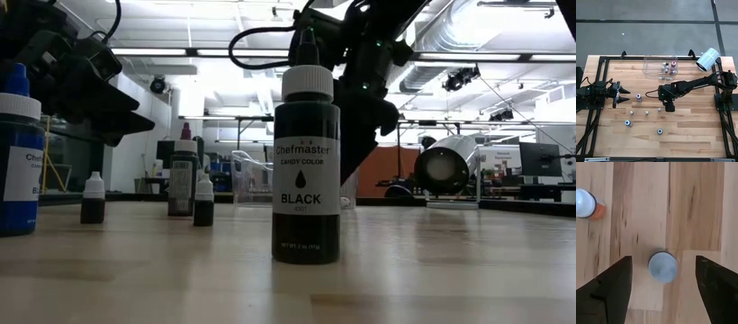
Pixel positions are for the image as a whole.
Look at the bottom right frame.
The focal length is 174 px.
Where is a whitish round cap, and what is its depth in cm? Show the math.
Pixel: (662, 267)
Edge pixels: (662, 251), (662, 283)
Apparent span = 283 - 251 = 32 px
Real span ≈ 1.9 cm
Depth = focal length × real span / apparent span = 174 × 1.9 / 32 = 10.3 cm
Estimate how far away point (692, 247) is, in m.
0.138
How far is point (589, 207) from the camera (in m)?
0.110
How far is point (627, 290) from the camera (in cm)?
8.9
